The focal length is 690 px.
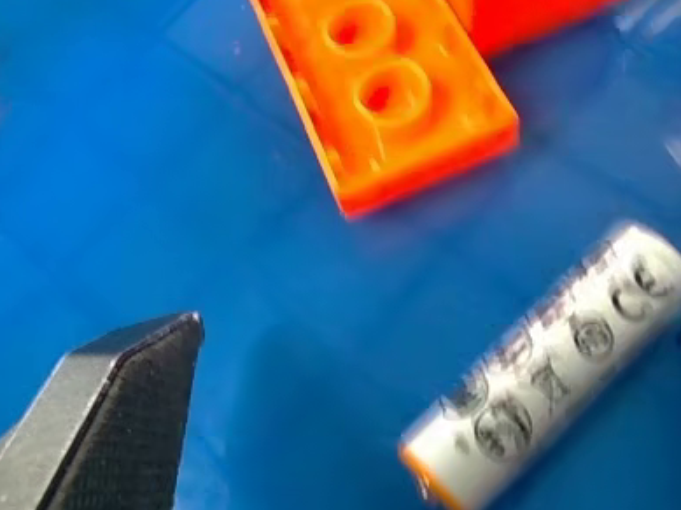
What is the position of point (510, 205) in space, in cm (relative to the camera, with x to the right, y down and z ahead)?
(2.9, -0.8, 11.7)

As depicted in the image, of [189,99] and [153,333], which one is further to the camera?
[189,99]

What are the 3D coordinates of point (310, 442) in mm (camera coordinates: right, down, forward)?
(-5, 30, 109)

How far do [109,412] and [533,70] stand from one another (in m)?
0.095

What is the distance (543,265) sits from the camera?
0.112m

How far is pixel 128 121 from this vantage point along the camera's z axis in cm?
14.4

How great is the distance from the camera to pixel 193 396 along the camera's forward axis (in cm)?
11.6

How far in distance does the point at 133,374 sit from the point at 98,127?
0.084 m

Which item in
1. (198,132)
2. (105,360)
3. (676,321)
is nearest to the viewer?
(105,360)

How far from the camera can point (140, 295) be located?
0.415ft

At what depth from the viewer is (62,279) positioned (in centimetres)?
13.2

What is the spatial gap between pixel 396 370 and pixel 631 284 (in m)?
0.037

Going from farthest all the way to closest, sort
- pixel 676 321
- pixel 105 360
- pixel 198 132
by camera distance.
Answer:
pixel 198 132, pixel 676 321, pixel 105 360

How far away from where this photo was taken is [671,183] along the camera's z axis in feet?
0.373

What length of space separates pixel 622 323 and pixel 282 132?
7.0 cm

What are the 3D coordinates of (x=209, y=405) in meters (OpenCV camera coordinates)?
(-0.022, 0.025, 0.115)

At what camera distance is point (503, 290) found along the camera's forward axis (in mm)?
112

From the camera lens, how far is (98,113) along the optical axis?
0.481 feet

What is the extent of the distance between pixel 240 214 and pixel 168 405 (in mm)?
49

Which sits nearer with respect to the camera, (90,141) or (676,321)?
(676,321)

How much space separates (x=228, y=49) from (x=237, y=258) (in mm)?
47

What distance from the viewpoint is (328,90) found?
0.121 m

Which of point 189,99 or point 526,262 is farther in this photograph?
point 189,99
